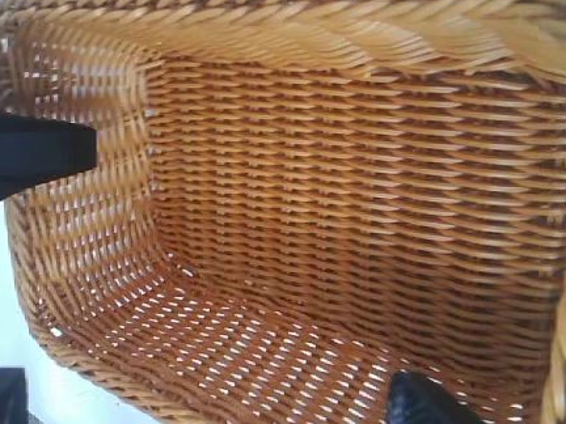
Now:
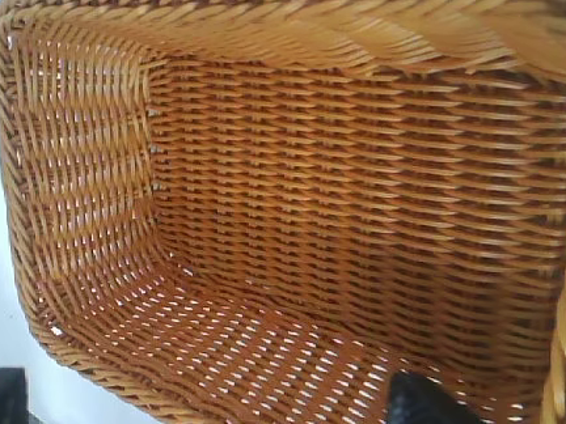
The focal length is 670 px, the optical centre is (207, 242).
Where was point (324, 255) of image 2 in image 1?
[324, 256]
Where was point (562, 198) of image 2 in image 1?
[562, 199]
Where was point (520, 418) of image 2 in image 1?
[520, 418]
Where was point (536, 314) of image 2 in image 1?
[536, 315]
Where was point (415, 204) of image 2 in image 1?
[415, 205]
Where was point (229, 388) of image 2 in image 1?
[230, 388]
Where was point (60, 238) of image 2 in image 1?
[59, 240]
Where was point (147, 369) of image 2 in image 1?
[147, 370]
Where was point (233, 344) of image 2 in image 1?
[233, 345]
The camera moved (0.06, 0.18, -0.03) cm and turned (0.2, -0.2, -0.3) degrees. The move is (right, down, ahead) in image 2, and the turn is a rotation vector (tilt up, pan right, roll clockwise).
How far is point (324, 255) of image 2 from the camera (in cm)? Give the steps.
In image 1: (324, 256)
Lens distortion: small
Corrected for the turn = (324, 256) rotated by (-0.2, 0.2, 0.3) degrees = (326, 259)
Parallax in y = 259 - 255 = 4 px, too small to triangulate
Depth by eye ≈ 31.1 cm
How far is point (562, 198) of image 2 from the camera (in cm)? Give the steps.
In image 1: (562, 199)
Lens distortion: small
Corrected for the turn = (562, 199) rotated by (-0.2, 0.2, 0.3) degrees = (565, 203)
Parallax in y = 203 - 198 = 5 px, too small to triangulate
Depth by eye ≈ 23.6 cm
